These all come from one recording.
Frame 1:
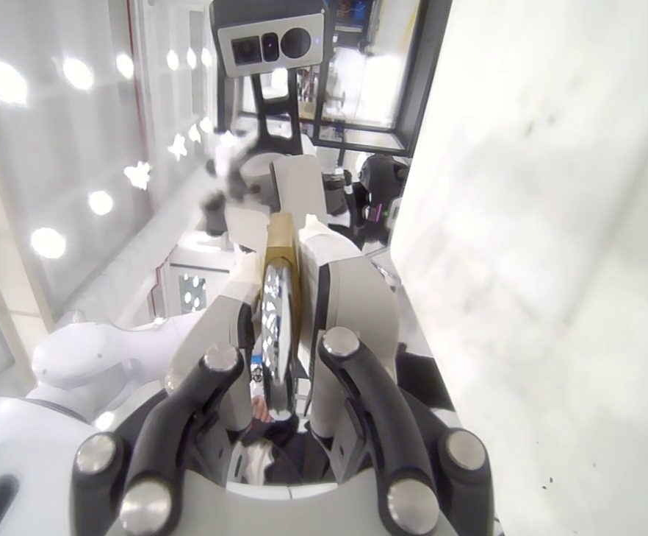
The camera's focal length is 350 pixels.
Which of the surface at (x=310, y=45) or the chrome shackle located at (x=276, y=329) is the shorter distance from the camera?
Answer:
Going with the chrome shackle located at (x=276, y=329).
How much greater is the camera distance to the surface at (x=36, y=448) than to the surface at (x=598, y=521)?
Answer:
117 mm, approximately.
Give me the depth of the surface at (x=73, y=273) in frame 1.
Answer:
Around 3954 mm.
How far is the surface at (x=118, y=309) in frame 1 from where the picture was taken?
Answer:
Maybe 4317 mm.
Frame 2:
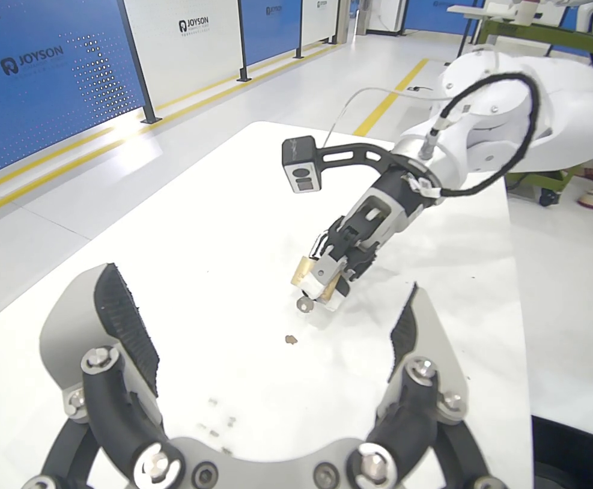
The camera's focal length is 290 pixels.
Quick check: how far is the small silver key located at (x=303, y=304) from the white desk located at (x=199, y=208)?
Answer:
Straight line: 286 mm.
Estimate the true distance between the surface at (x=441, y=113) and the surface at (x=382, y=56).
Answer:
Roughly 5206 mm.
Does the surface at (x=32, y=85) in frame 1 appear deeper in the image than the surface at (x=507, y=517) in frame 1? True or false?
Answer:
true
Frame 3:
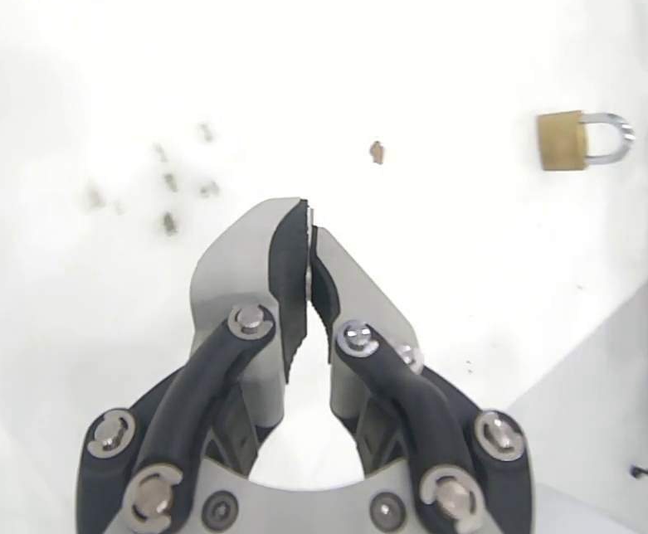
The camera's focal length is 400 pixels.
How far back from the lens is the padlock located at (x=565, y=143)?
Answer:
Approximately 291 mm.
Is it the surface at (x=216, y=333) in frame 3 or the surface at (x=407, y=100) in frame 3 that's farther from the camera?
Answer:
The surface at (x=407, y=100) in frame 3 is further.
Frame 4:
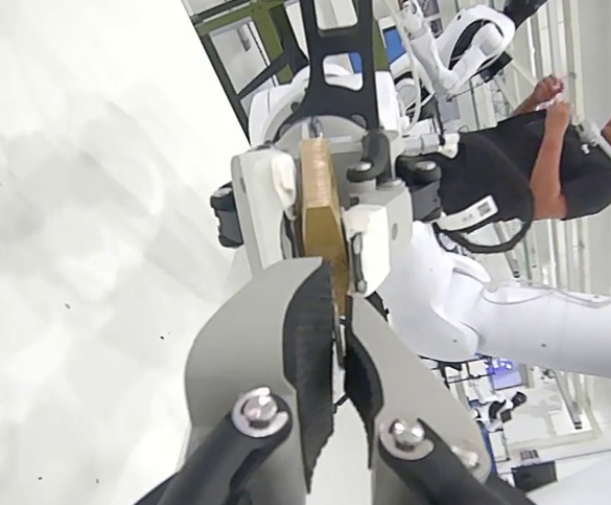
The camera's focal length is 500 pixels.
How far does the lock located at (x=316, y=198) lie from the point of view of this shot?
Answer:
Depth: 129 mm.
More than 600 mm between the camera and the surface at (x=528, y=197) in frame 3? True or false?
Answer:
false
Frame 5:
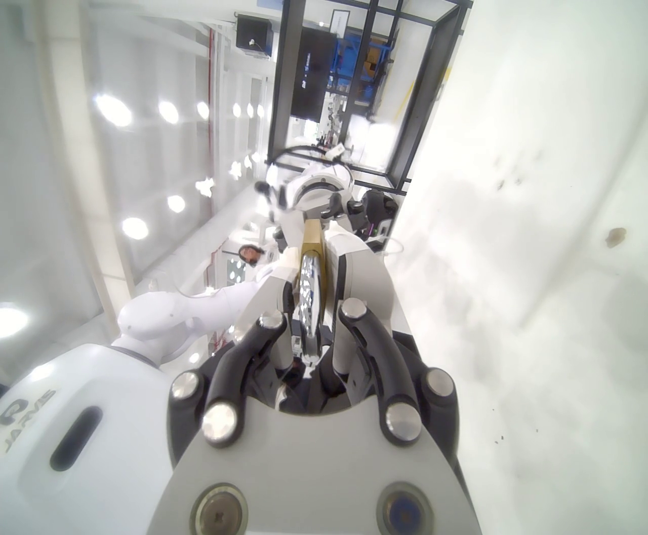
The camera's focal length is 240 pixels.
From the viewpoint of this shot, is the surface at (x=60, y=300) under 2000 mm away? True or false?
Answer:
false
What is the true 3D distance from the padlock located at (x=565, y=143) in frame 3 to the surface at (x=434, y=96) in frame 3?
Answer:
I get 121 mm.
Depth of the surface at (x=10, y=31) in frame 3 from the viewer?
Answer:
I'd say 137 mm.
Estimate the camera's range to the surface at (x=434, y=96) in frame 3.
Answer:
Close to 248 mm.
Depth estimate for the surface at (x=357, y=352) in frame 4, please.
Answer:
106 mm, roughly.
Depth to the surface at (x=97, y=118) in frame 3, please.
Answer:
Roughly 158 mm from the viewpoint.
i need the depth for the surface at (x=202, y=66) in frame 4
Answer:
Its depth is about 616 mm.
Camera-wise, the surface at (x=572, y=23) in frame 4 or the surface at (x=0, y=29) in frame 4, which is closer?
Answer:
Should be the surface at (x=0, y=29) in frame 4.
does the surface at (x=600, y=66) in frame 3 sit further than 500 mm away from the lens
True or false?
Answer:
false
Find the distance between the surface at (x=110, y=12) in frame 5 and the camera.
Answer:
Looks like 2518 mm.
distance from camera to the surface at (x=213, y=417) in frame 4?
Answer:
Roughly 95 mm from the viewpoint.
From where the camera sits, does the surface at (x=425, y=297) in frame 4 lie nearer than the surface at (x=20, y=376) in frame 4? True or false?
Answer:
false
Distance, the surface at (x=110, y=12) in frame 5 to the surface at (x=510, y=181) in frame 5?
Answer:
Just about 4441 mm.
